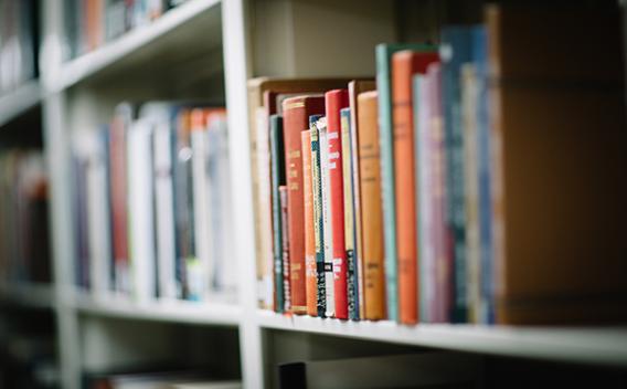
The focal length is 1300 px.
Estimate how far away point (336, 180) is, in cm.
123.8
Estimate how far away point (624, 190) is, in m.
1.064
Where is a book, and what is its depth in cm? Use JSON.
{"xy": [454, 158], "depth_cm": 108.4}
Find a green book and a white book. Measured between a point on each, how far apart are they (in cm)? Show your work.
Green book: at (389, 165), depth: about 115.2 cm
White book: at (327, 219), depth: about 125.9 cm
Offset in the image plane: about 7.3 cm
Depth offset = 125.9 - 115.2 = 10.7 cm
Total distance = sqrt(offset in the image plane^2 + depth offset^2) = sqrt(7.3^2 + 10.7^2) = 13.0 cm
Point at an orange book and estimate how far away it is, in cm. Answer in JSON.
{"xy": [405, 176], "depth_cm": 113.2}
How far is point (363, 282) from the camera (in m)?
1.197
